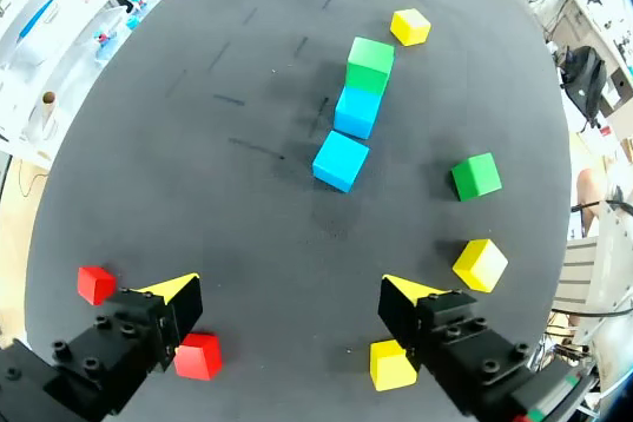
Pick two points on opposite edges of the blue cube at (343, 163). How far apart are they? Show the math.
Actual size ≈ 3.0 cm
Endpoints: (320, 151), (359, 171)
Apparent size = sqrt((359 - 320)^2 + (171 - 151)^2) = 44 px
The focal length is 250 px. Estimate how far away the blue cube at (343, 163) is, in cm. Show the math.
Distance from the camera = focal length * actual size / apparent size = 250 * 3.0 / 44 = 17.0 cm
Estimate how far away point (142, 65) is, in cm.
25.8
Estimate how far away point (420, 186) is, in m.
0.183
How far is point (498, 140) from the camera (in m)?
0.182
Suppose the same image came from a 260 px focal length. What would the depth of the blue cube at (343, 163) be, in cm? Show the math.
Distance from the camera = focal length * actual size / apparent size = 260 * 3.0 / 44 = 17.7 cm
